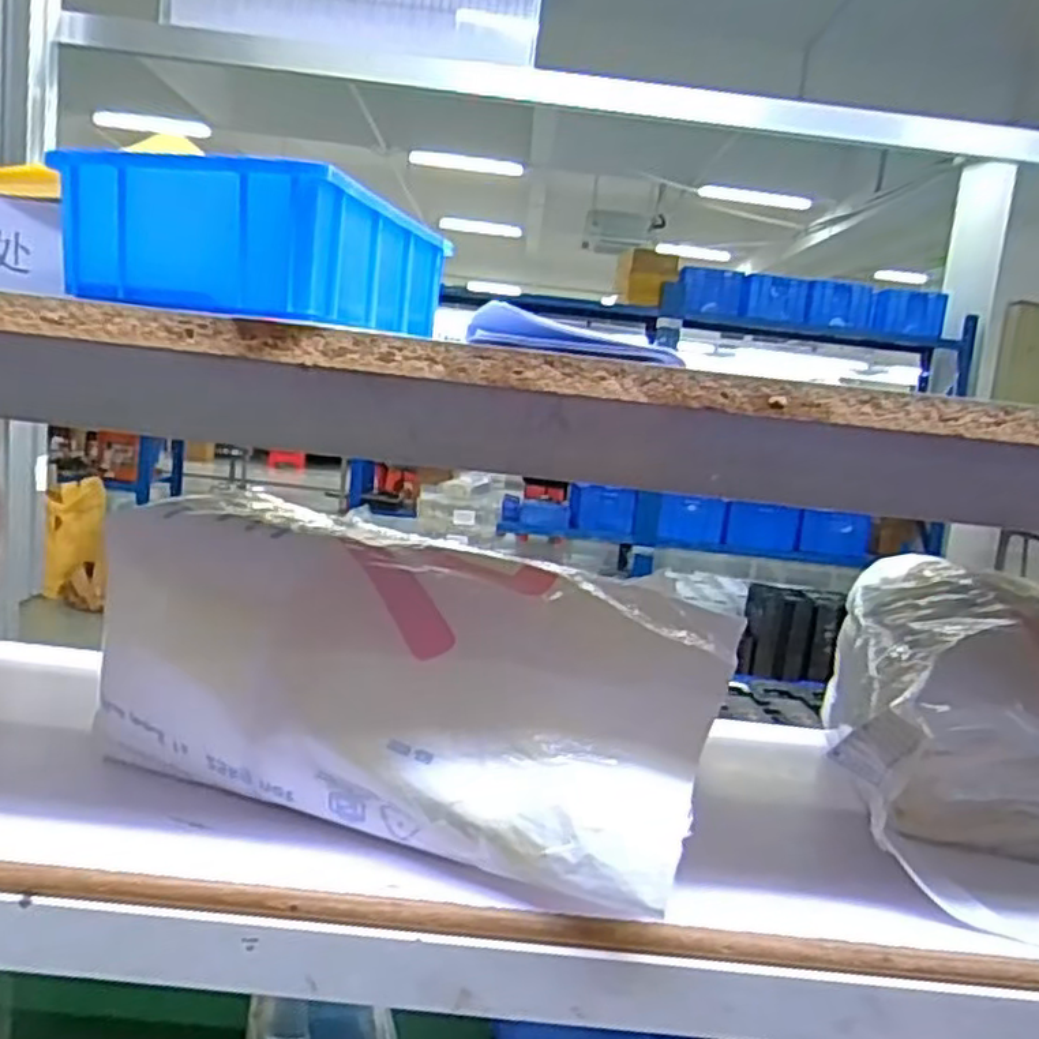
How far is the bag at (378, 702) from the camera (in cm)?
52.7
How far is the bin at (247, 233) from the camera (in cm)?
45.7
